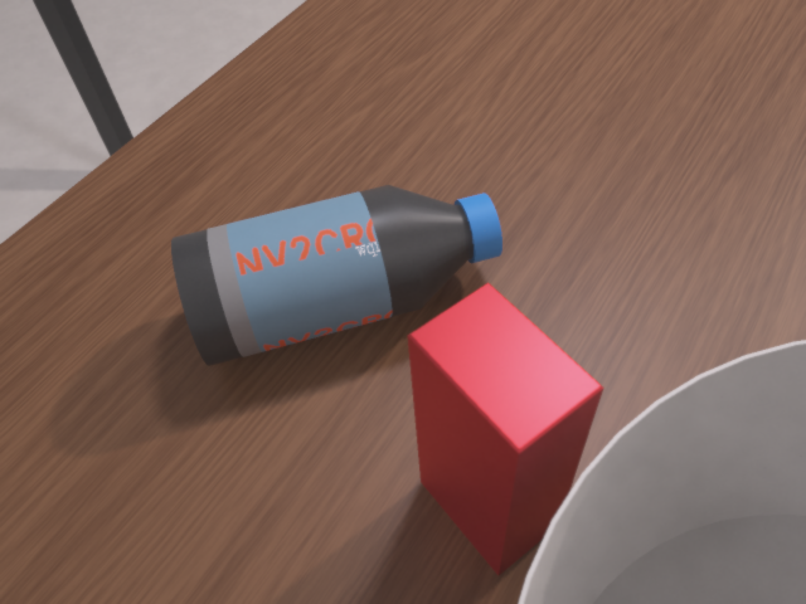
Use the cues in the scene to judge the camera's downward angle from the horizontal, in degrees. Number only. 53
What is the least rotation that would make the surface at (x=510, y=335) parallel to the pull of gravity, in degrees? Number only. 90
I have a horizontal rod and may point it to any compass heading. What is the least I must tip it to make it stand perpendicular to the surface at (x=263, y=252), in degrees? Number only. 74
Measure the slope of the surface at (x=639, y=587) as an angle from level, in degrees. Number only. 0
